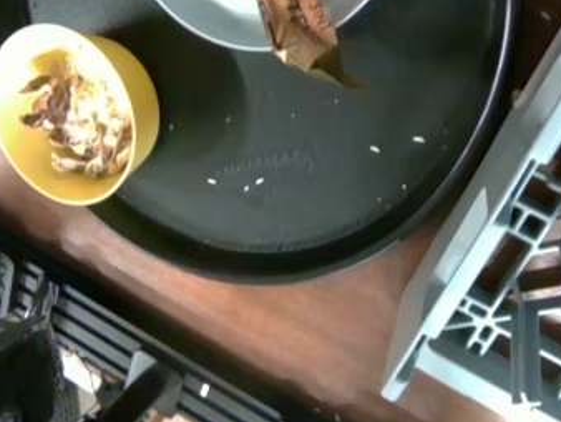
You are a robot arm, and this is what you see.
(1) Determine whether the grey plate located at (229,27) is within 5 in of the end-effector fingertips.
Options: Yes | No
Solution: No
